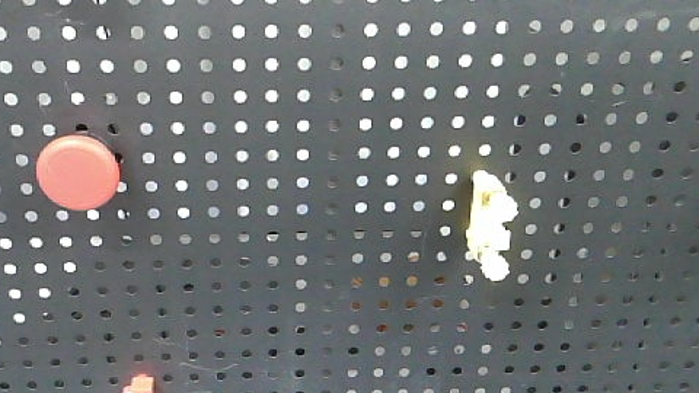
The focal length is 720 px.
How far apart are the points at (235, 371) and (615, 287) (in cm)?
22.8
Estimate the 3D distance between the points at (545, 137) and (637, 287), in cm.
11.4
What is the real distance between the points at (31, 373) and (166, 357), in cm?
8.0
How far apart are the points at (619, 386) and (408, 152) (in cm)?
21.3
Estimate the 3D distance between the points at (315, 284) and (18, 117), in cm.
18.0
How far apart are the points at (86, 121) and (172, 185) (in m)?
0.053
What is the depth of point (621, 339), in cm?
42.9
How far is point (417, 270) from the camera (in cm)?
40.3
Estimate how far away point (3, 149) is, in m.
0.361
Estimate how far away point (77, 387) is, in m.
0.428
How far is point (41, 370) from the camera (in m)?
0.420
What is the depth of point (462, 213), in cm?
38.7
